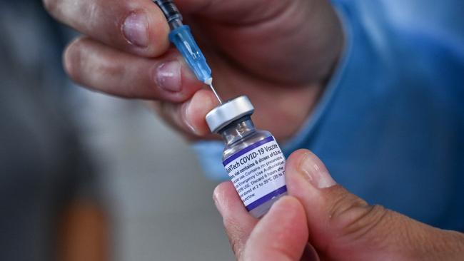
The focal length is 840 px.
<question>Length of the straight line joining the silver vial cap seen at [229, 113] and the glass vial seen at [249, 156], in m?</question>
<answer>0.014</answer>
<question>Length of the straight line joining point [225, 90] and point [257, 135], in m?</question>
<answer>0.108</answer>
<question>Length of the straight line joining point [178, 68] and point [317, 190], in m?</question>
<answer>0.069</answer>
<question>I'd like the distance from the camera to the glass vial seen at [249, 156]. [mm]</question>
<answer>222</answer>
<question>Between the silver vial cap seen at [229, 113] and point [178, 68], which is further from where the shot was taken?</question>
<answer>point [178, 68]</answer>
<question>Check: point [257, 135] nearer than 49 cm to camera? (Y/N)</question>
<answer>Y</answer>
